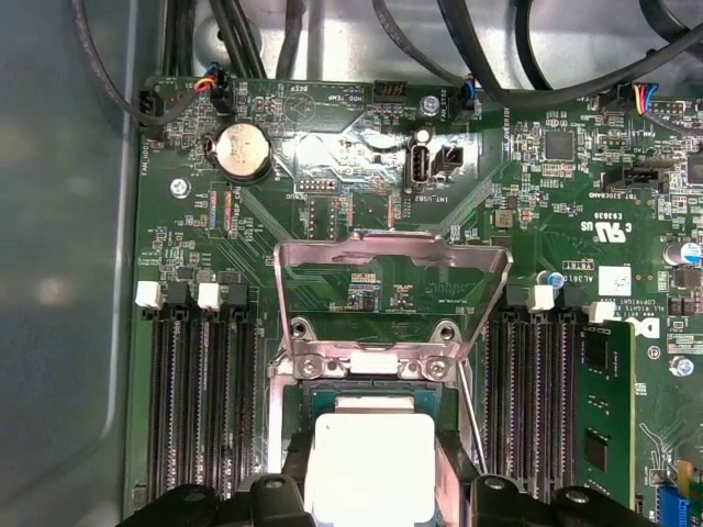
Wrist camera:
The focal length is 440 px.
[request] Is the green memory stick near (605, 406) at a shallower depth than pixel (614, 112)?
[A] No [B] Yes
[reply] [B]
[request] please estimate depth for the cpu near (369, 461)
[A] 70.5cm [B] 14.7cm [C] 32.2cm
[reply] [B]
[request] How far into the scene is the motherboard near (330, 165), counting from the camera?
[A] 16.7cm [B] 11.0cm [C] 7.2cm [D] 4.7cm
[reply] [A]
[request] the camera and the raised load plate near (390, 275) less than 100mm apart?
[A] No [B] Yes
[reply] [A]
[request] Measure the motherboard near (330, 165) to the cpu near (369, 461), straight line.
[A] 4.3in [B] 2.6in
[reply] [A]
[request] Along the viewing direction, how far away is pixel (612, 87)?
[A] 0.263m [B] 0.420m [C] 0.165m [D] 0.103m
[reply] [C]
